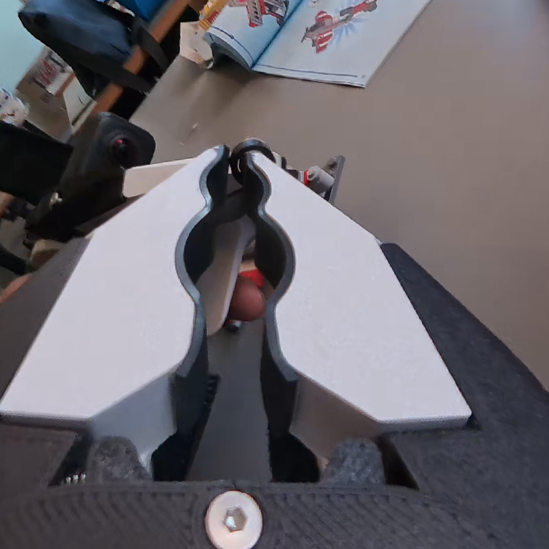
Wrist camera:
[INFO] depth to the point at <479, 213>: 199 millimetres
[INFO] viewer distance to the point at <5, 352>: 72 millimetres
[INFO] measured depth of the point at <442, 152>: 227 millimetres
